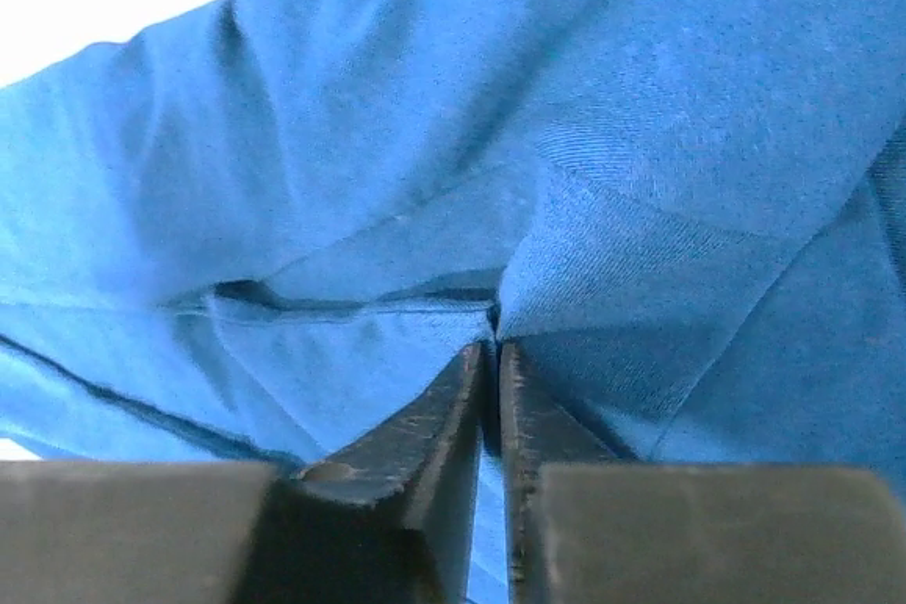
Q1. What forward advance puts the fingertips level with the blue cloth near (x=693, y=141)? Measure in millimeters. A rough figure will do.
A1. 8

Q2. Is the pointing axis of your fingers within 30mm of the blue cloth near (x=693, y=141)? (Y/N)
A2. N

